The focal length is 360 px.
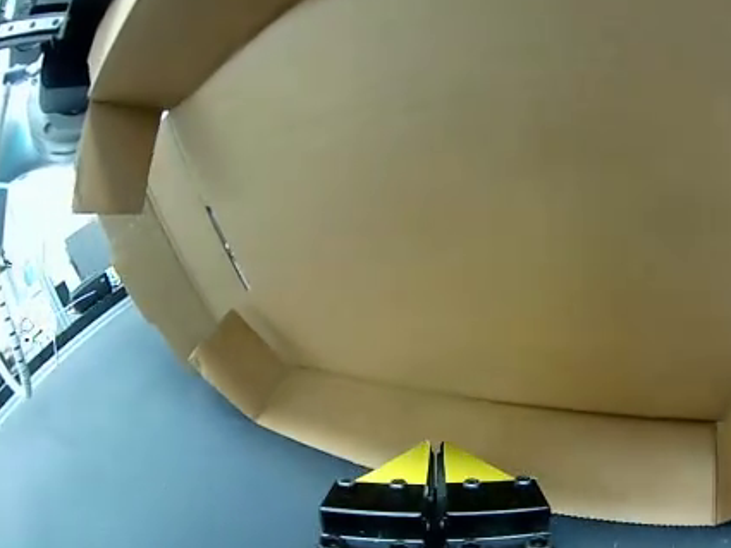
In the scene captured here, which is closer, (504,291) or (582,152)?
(582,152)

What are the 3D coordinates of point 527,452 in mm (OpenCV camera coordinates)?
(56, 63, 108)

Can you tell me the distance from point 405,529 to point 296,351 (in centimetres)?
14.1

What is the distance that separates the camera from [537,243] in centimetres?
8.8

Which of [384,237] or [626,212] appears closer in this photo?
[626,212]

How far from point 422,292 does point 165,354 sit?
0.892 ft

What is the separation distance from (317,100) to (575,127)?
75 mm

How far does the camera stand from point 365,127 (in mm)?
100

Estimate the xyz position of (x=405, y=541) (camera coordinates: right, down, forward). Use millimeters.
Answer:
(6, 58, 63)

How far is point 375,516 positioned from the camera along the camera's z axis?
0.067 meters

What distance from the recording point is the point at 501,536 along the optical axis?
0.195ft

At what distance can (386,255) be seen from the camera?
0.123 meters

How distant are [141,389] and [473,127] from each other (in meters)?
0.284

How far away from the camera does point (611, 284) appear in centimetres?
8.1

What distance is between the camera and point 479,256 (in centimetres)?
10.2

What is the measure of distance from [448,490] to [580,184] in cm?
8.2

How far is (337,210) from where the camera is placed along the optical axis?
12.4 cm

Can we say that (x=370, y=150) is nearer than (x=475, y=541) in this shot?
No

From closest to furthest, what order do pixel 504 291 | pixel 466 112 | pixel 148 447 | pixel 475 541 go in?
1. pixel 475 541
2. pixel 466 112
3. pixel 504 291
4. pixel 148 447

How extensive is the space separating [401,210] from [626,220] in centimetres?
6.4

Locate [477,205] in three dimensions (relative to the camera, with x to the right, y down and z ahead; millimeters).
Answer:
(29, -19, 93)

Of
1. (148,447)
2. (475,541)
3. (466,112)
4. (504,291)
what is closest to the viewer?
(475,541)

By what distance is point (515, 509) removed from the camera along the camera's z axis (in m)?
0.063
